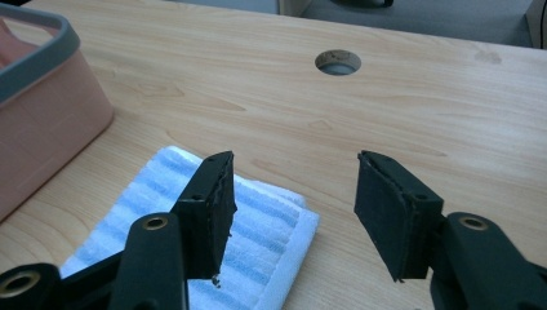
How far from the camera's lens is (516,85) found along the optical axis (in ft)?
0.859

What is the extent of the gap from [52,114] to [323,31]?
0.294 meters

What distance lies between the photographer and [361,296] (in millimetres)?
161

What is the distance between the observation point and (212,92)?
11.35 inches

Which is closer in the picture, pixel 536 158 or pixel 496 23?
pixel 536 158

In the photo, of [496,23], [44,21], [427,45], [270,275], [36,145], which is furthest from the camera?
[496,23]

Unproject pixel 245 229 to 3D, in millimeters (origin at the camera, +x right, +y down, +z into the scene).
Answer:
(-16, 44, 167)

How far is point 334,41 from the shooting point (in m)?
0.332

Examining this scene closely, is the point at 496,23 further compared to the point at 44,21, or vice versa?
the point at 496,23

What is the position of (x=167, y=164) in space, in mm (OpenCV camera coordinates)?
(-73, 7, 193)

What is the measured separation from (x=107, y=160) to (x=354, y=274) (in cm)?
21.4

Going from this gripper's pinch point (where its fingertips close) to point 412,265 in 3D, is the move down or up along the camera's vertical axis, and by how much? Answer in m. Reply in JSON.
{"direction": "down", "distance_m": 0.023}

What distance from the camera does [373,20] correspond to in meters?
1.494

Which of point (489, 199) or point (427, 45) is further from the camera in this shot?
point (427, 45)

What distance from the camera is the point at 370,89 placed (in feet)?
0.897

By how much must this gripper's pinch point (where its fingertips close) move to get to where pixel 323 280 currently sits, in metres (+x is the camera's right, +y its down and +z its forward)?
(0.021, 0.069, 0.055)

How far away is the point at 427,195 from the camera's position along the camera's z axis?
7.0cm

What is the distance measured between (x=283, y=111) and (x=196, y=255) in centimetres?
20.2

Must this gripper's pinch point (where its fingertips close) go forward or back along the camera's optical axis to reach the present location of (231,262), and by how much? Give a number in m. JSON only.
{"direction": "forward", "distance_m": 0.045}

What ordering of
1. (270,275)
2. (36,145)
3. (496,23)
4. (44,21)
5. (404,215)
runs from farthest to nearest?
(496,23)
(44,21)
(36,145)
(270,275)
(404,215)

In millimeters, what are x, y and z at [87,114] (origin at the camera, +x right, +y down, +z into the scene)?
(-159, -34, 238)

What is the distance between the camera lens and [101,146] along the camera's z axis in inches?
9.88

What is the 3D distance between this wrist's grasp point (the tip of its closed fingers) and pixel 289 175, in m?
0.105

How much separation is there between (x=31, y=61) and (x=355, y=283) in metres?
0.253

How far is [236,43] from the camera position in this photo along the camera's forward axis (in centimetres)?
34.6

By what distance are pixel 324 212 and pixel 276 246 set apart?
51 millimetres

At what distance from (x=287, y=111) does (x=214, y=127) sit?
68mm
